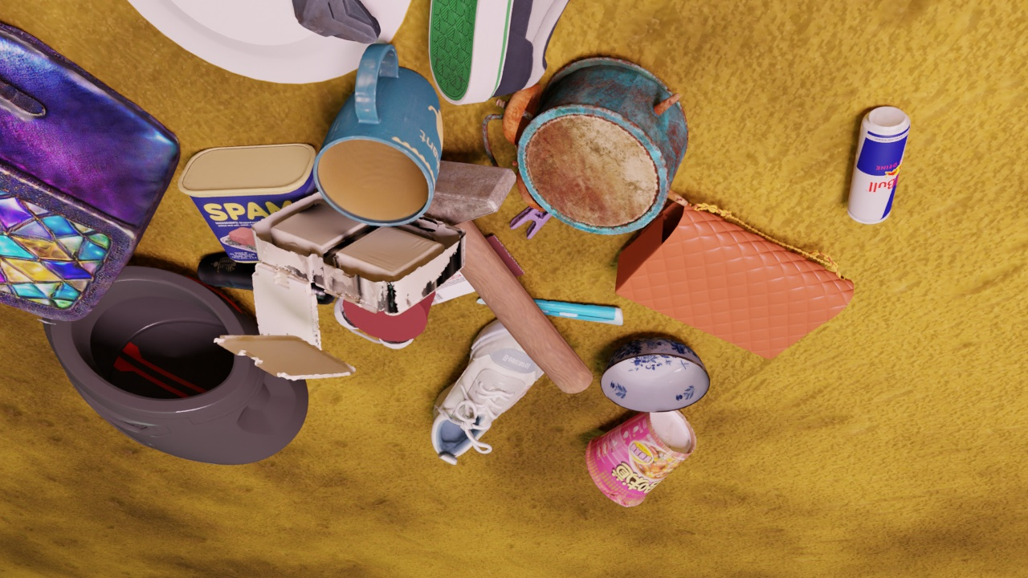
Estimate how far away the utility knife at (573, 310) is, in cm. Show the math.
Edge pixels: (535, 303), (623, 316)
Physical size across the line of sight ≈ 9.1 cm
Apparent size = √((623 - 535)² + (316 - 303)²) = 89 px
Focal length ≈ 740 px
Distance from the camera = focal length × physical size / apparent size = 740 × 9.1 / 89 = 75.7 cm
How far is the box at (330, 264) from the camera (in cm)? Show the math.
Edge pixels: (251, 229), (435, 291)
Physical size across the line of sight ≈ 14.5 cm
Apparent size = √((435 - 251)² + (291 - 229)²) = 194 px
Distance from the camera = focal length × physical size / apparent size = 740 × 14.5 / 194 = 55.3 cm
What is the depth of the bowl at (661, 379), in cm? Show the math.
Edge pixels: (601, 378), (709, 379)
Physical size across the line of sight ≈ 11.7 cm
Apparent size = √((709 - 601)² + (379 - 378)²) = 108 px
Distance from the camera = focal length × physical size / apparent size = 740 × 11.7 / 108 = 80.2 cm
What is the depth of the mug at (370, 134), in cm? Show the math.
Edge pixels: (379, 43), (379, 226)
Physical size across the line of sight ≈ 13.3 cm
Apparent size = 226 - 43 = 183 px
Distance from the camera = focal length × physical size / apparent size = 740 × 13.3 / 183 = 53.8 cm
